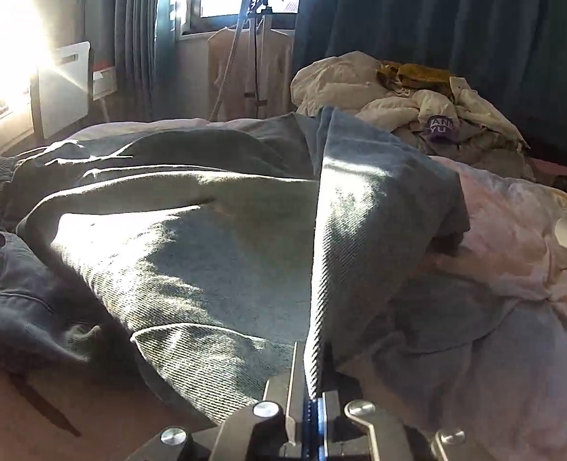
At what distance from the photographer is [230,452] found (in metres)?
0.06

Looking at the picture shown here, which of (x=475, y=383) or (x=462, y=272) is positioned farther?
(x=462, y=272)

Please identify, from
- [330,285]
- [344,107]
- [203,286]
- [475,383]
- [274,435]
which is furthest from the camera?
[344,107]

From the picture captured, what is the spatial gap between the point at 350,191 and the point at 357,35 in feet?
4.26

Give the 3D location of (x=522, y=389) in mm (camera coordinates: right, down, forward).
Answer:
(202, 128, 164)

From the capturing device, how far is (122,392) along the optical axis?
0.15 meters

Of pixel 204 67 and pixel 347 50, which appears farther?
pixel 204 67

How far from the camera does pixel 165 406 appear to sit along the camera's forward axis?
0.15 meters

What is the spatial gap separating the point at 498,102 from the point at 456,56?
318mm

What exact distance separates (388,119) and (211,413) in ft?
3.05

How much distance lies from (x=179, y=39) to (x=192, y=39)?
0.09 m

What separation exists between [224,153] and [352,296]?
269mm

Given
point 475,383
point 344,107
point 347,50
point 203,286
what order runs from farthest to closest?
point 347,50
point 344,107
point 475,383
point 203,286

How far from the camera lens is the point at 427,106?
0.81 metres

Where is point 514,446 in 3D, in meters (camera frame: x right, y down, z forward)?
(0.178, 0.160, 0.129)

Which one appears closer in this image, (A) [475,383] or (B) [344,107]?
(A) [475,383]

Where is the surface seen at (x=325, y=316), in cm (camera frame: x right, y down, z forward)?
(1.6, 3.3, 10.9)

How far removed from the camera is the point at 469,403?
0.16 metres

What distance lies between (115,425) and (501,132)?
1155 mm

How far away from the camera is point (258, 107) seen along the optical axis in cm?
119.9

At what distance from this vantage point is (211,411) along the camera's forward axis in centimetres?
9.7

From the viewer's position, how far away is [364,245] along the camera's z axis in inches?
5.73

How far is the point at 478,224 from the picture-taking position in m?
0.34
